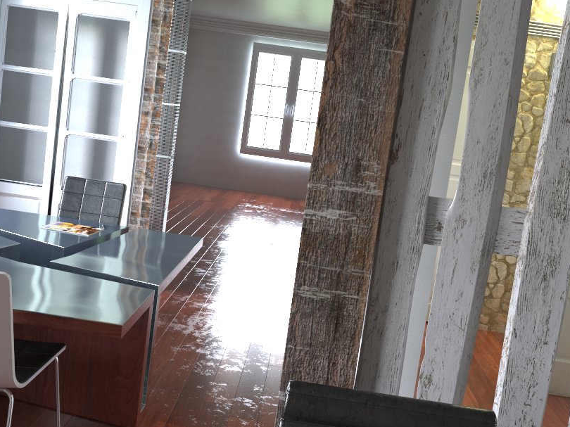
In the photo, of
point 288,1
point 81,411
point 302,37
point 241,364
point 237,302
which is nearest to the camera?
point 81,411

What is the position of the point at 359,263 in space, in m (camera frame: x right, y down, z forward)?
(0.18, 0.12, 1.50)

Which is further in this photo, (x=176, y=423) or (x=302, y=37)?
(x=302, y=37)

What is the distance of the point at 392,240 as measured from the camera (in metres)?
1.53

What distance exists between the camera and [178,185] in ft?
36.0

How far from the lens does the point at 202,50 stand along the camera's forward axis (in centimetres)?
1102

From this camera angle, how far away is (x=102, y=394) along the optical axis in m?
2.96

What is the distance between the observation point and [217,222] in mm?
8115

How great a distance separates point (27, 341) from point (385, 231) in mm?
1805

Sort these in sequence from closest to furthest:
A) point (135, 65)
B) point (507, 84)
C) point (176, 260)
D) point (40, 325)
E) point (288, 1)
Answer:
point (507, 84), point (40, 325), point (176, 260), point (135, 65), point (288, 1)

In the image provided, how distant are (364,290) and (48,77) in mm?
4325

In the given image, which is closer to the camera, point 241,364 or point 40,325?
point 40,325

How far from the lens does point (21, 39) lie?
501cm

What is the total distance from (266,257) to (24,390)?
12.3 ft

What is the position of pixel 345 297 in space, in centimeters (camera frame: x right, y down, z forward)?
(14, 20, 151)

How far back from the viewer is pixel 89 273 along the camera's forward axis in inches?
121

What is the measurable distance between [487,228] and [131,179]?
12.1 ft

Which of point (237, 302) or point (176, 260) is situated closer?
point (176, 260)

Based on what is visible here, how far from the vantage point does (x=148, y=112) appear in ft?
15.4

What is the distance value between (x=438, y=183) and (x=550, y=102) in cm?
40

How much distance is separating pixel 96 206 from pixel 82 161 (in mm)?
1071

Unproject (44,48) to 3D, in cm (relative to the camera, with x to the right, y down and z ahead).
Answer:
(-196, -134, 501)

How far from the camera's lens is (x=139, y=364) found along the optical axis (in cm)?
290
